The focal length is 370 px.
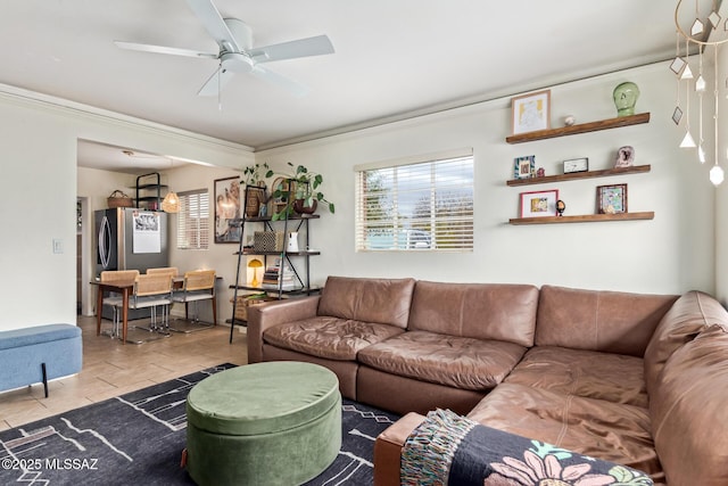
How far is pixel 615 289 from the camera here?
265 cm

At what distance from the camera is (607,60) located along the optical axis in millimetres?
2600

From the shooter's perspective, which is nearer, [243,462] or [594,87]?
[243,462]

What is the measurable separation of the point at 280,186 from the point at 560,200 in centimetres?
312

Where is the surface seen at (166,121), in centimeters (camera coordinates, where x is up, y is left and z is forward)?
(127, 206, 385)

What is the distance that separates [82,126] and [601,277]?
4.61 meters

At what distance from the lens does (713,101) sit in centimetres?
234

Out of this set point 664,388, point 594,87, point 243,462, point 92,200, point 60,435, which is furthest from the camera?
point 92,200

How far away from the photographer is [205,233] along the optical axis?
19.0ft

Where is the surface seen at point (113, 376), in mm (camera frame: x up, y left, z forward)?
(-1181, 2225, 3275)

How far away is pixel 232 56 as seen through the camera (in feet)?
7.06

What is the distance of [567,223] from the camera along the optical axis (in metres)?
2.84

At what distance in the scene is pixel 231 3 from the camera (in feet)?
6.48

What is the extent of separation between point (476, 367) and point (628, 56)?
2348 mm

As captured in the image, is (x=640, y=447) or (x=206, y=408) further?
(x=206, y=408)

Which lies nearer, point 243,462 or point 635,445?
point 635,445

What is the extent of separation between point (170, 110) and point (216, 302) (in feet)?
9.61

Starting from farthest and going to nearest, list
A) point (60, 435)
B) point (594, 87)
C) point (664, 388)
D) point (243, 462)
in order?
point (594, 87) > point (60, 435) > point (243, 462) > point (664, 388)

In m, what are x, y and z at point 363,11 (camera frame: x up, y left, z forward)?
(1.29, 0.00, 2.06)

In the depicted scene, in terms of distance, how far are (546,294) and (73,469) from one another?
306 cm

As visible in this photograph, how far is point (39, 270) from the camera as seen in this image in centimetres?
321

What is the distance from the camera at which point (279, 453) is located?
1.66 m

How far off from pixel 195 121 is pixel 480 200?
3007 millimetres
